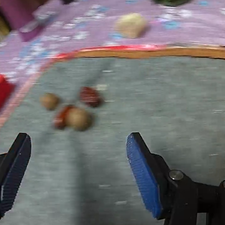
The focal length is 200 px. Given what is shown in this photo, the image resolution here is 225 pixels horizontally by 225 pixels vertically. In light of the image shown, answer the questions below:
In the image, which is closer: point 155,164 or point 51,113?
point 155,164

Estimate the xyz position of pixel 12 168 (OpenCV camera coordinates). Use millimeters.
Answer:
(-45, 27, 79)

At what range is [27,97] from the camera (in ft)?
0.871

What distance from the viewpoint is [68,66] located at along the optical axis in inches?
10.86

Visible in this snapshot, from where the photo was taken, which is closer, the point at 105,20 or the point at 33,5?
the point at 105,20

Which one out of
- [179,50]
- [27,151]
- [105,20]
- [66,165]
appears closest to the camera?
[27,151]

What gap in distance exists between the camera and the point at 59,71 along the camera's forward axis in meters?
0.276

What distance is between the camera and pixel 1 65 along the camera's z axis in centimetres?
39.3

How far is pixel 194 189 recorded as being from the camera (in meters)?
0.073

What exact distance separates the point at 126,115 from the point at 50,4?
1.902ft

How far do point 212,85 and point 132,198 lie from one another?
5.26 inches

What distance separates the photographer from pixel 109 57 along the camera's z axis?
0.257m

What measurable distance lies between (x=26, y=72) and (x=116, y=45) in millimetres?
172

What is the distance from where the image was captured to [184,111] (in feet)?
0.587

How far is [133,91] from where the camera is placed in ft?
0.699

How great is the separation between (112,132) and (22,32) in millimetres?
373

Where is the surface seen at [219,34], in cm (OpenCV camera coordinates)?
(15.4, -9.9, 22.6)

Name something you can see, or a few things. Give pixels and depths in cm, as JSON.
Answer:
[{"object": "grey mat", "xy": [206, 120], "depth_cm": 16.5}]
